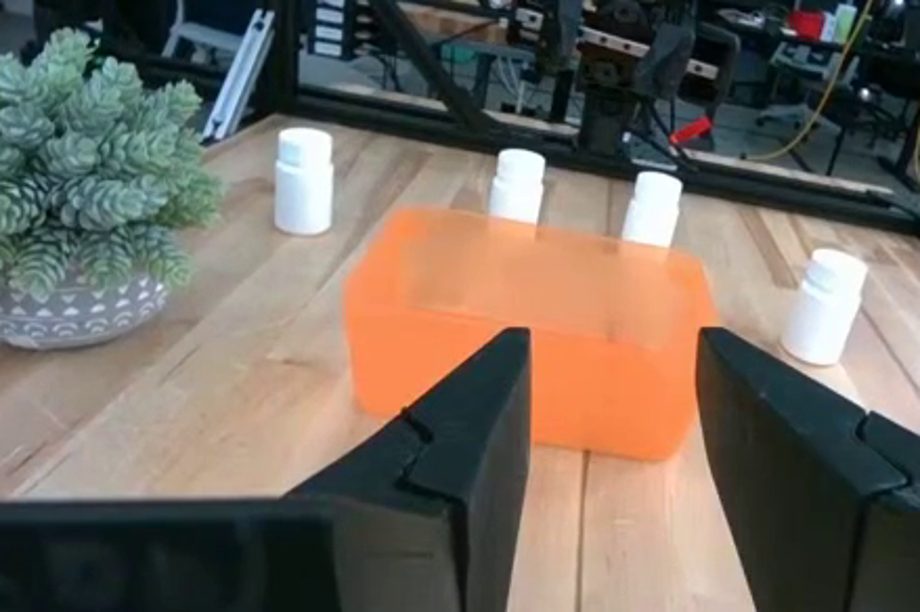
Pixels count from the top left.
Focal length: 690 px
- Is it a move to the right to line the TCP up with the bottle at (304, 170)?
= nope
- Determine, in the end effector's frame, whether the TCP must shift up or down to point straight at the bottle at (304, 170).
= down
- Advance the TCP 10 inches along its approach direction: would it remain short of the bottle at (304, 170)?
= yep
